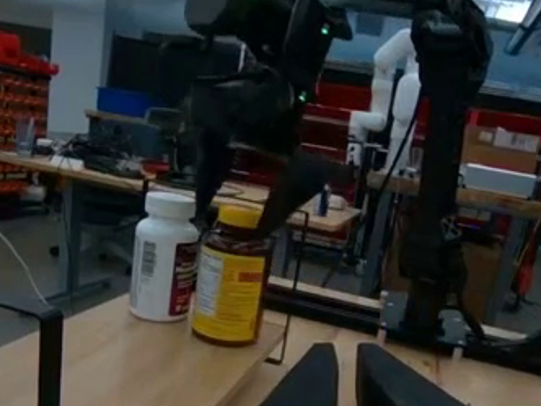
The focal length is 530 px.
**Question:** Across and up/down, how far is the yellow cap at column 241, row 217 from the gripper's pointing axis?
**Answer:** left by 72 mm and down by 60 mm

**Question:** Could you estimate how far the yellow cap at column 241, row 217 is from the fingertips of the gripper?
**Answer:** 409 mm

